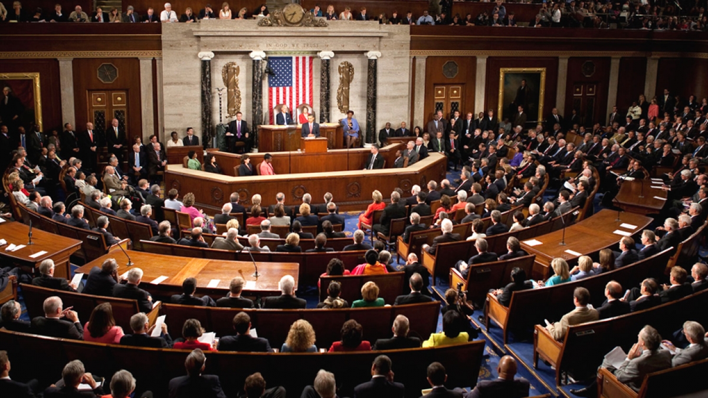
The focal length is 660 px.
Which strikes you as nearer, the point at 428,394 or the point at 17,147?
the point at 428,394

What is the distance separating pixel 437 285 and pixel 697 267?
10.6 ft

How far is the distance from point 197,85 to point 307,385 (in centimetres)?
1244

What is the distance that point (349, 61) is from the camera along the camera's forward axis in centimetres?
1738

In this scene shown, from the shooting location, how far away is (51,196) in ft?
42.7

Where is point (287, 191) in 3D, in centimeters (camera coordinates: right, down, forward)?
(-130, -14, 1283)

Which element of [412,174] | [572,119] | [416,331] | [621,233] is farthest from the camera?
[572,119]

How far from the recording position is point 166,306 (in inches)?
242

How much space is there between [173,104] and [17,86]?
346 centimetres

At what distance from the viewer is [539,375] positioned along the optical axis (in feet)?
21.5

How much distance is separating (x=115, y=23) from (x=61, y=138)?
9.68 ft

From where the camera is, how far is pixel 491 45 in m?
18.5

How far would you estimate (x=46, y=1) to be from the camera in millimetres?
15719

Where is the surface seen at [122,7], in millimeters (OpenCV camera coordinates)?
(-5772, -4780, 16484)

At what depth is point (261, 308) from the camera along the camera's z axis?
22.6ft

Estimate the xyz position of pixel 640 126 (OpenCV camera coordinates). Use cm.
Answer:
(752, -190, 1736)

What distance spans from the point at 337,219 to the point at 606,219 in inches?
157

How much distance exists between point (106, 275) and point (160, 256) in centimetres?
109

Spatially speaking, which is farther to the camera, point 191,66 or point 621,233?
point 191,66

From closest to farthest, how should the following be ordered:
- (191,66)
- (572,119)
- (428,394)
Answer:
(428,394) < (191,66) < (572,119)

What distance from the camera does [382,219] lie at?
10.2 m

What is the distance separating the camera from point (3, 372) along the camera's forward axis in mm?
4855

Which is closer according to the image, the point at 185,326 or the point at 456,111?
the point at 185,326
